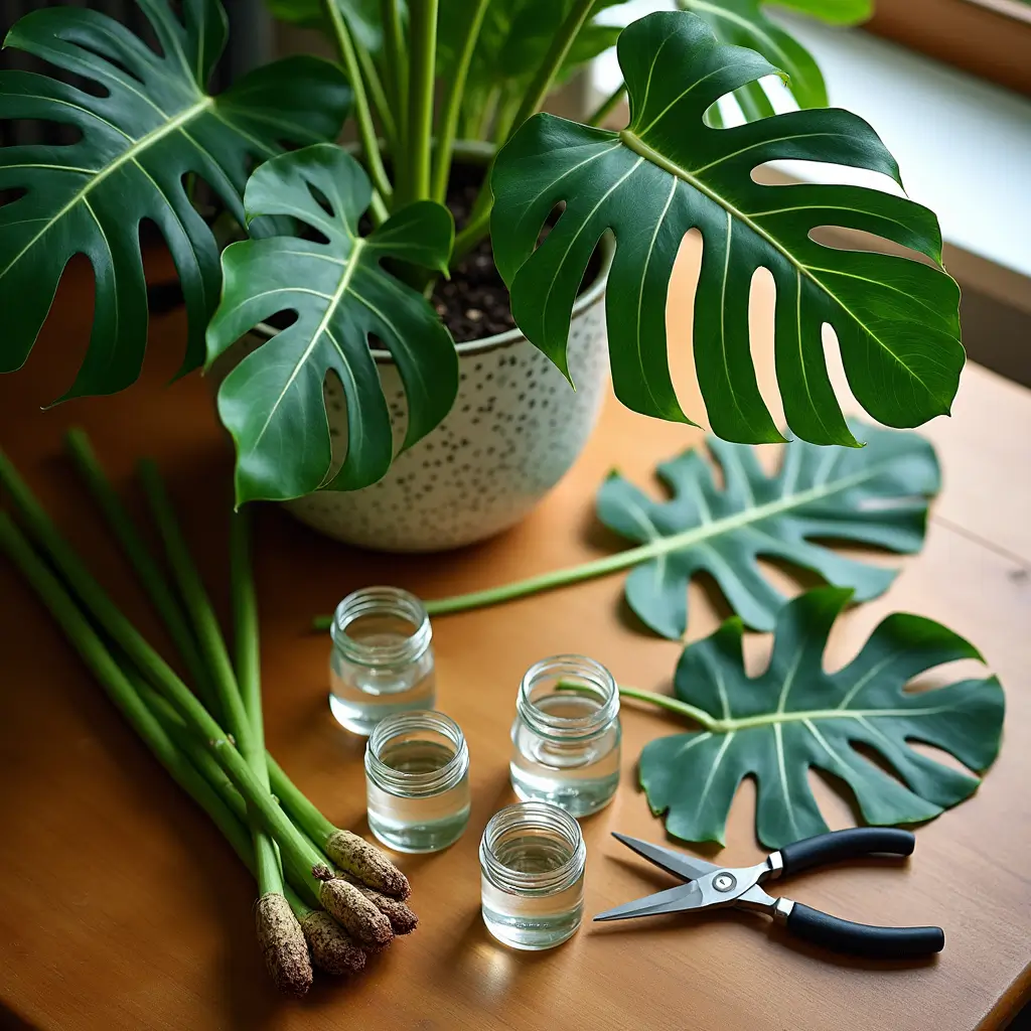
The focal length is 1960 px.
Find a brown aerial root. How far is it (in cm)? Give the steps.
Location: (283, 944)
Opposite edges: (267, 894), (299, 997)
Apparent span = √((299 - 267)² + (997 - 894)²) = 108 px
True span ≈ 5.2 cm
Distance = focal length × true span / apparent span = 1960 × 5.2 / 108 = 94.4 cm
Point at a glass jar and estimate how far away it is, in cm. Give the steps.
Location: (566, 735)
Opposite edges: (566, 654), (568, 812)
Apparent span = √((568 - 566)² + (812 - 654)²) = 158 px
True span ≈ 8.3 cm
Distance = focal length × true span / apparent span = 1960 × 8.3 / 158 = 103.0 cm
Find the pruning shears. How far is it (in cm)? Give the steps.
Location: (785, 910)
Opposite edges: (600, 913), (943, 932)
Apparent span = √((943 - 600)² + (932 - 913)²) = 344 px
True span ≈ 17.4 cm
Distance = focal length × true span / apparent span = 1960 × 17.4 / 344 = 99.1 cm
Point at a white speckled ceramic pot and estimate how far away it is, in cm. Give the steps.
Location: (472, 443)
Opposite edges: (339, 540), (605, 347)
Apparent span = √((605 - 339)² + (540 - 347)²) = 329 px
True span ≈ 18.5 cm
Distance = focal length × true span / apparent span = 1960 × 18.5 / 329 = 110.2 cm
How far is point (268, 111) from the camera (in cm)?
109.4
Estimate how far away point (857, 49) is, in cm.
160.3
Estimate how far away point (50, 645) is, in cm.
112.1
